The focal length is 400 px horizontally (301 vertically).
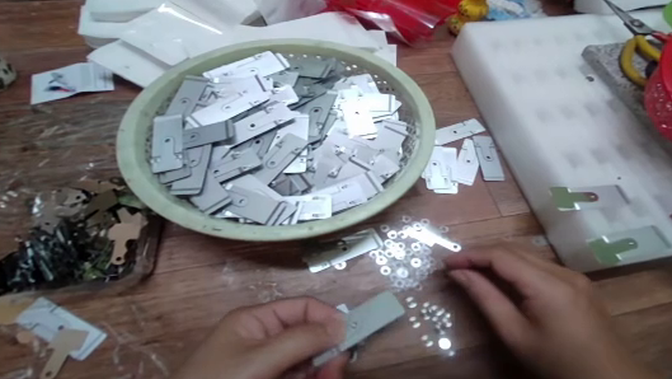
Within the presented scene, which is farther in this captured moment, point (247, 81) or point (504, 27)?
point (504, 27)

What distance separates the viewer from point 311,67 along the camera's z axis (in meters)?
0.34

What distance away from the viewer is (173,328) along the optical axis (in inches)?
13.47

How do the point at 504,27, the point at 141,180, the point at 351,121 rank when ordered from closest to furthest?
the point at 141,180, the point at 351,121, the point at 504,27

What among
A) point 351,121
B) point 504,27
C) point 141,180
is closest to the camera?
point 141,180

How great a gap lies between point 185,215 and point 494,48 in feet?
1.17

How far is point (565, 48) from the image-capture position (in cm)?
38.0

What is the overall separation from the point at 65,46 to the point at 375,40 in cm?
35.7

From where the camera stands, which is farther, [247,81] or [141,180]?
[247,81]

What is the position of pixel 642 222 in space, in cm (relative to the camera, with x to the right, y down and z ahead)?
(23.3, 3.4, 29.4)

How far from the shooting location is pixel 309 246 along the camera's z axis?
1.189ft

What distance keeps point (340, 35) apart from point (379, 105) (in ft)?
0.46

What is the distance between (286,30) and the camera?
404 mm

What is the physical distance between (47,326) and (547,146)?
42.6 cm

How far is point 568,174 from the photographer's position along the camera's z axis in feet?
1.03

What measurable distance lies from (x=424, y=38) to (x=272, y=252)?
359 millimetres

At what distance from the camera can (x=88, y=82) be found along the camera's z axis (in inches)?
16.85

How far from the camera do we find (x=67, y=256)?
1.094 ft

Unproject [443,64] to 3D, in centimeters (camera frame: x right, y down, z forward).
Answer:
(12.9, -19.6, 44.2)

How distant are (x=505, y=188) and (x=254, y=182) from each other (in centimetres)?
23.3

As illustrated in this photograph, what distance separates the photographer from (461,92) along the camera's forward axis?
42.5 centimetres

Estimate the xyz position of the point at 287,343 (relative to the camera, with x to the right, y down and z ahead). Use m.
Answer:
(-0.024, 0.109, 0.254)
